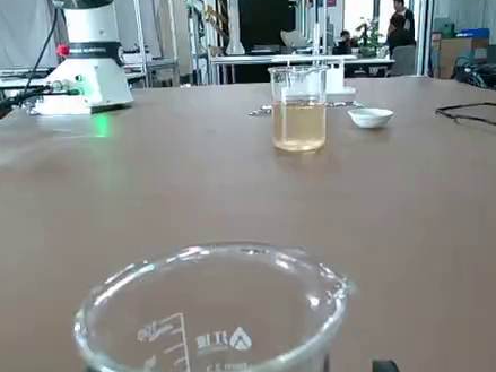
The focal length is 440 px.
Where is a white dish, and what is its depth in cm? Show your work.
Pixel: (366, 118)
Edge pixels: (351, 118), (390, 118)
Span in the image = 390 − 351 = 39 px
True span ≈ 5.7 cm
Distance = focal length × true span / span in the image = 440 × 5.7 / 39 = 64.3 cm
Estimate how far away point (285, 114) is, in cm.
54.5
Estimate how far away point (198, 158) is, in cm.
54.2
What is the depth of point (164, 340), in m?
0.143
